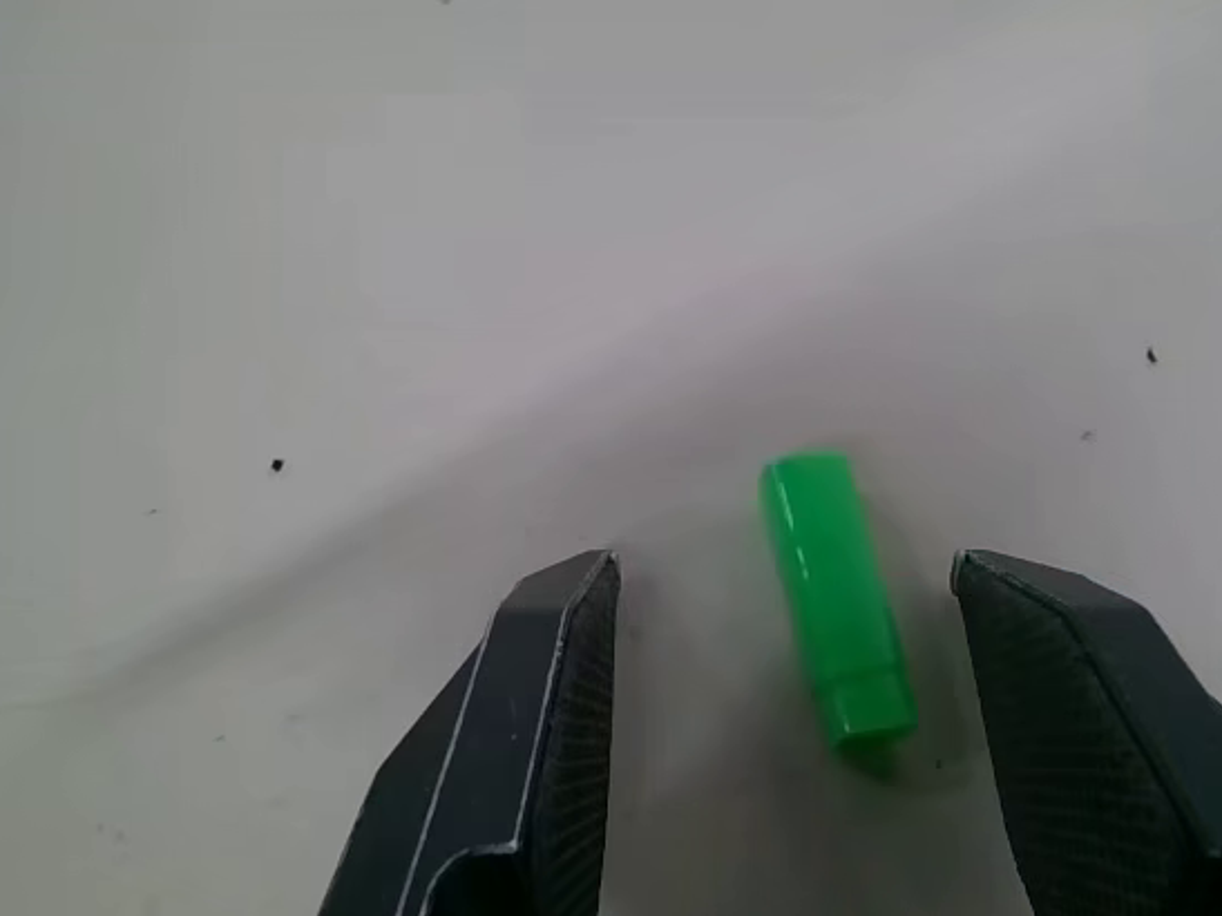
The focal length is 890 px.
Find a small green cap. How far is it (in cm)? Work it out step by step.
Position in the image: (836, 590)
Endpoints: (797, 456), (877, 747)
Size in the image = sqrt((877 - 797)**2 + (747 - 456)**2) = 302 px
True size ~ 3.4 cm
Depth = focal length * true size / size in the image = 890 * 3.4 / 302 = 10.0 cm
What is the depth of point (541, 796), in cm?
6.3
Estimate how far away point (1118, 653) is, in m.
0.070
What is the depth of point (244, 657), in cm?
10.4
